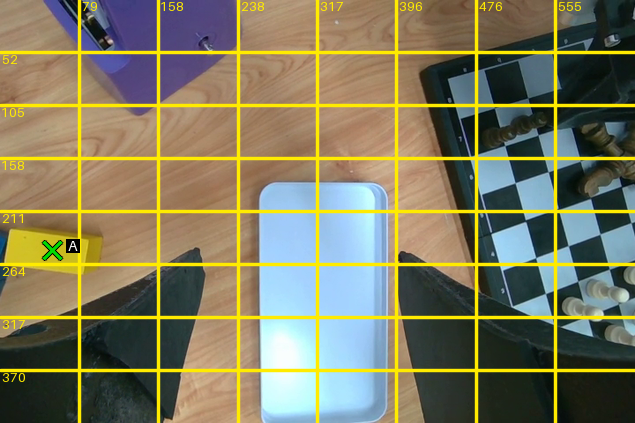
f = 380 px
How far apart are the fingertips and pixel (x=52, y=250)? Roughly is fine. roughly 19 centimeters
